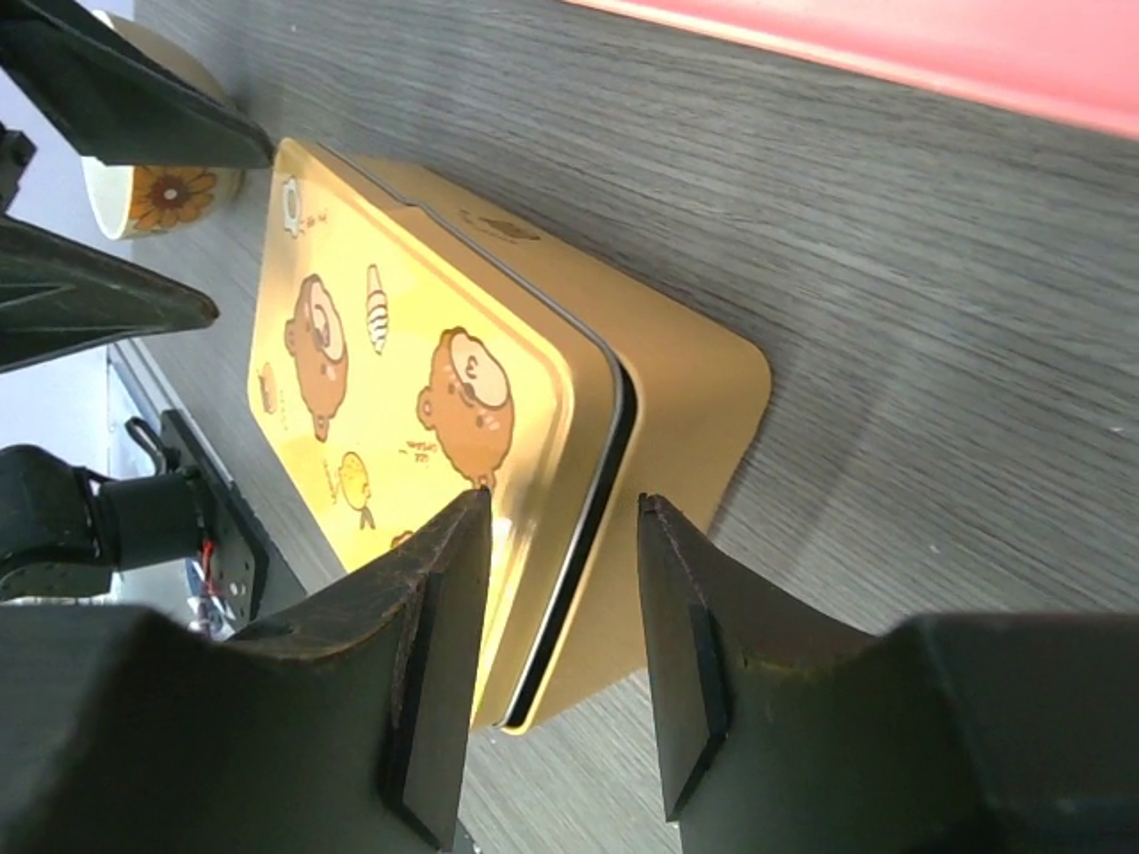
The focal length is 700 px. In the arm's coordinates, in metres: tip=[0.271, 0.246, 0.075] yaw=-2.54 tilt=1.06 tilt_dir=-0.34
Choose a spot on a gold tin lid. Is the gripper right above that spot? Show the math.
Gold tin lid: pixel (417, 378)
Spot straight below the gripper: (559, 510)
Error right in the image ≈ -0.051 m
Error up in the image ≈ 0.028 m
Image right, in the arm's axes = (cos(yaw), sin(yaw)) = (cos(-2.54), sin(-2.54)) = (-0.824, -0.566)
Image up, in the arm's axes = (-sin(yaw), cos(yaw)) = (0.566, -0.824)
Move = error right × image right + error up × image up = -0.051 × (-0.824, -0.566) + 0.028 × (0.566, -0.824) = (0.058, 0.006) m
Goal = tip + move = (0.271, 0.246) + (0.058, 0.006) = (0.329, 0.252) m
Distance to move = √(0.058² + 0.006²) = 0.058 m
Lined up (within 0.02 m)? 0.058 ≥ 0.02, so no
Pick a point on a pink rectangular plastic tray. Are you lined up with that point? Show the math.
Pink rectangular plastic tray: pixel (1058, 61)
Spot straight below the gripper: (559, 510)
Error right in the image ≈ 0.075 m
Error up in the image ≈ 0.087 m
Image right, in the arm's axes = (cos(yaw), sin(yaw)) = (cos(-2.54), sin(-2.54)) = (-0.824, -0.566)
Image up, in the arm's axes = (-sin(yaw), cos(yaw)) = (0.566, -0.824)
Move = error right × image right + error up × image up = 0.075 × (-0.824, -0.566) + 0.087 × (0.566, -0.824) = (-0.013, -0.114) m
Goal = tip + move = (0.271, 0.246) + (-0.013, -0.114) = (0.258, 0.132) m
Distance to move = √((-0.013)² + (-0.114)²) = 0.115 m
Lined up (within 0.02 m)? 0.115 ≥ 0.02, so no
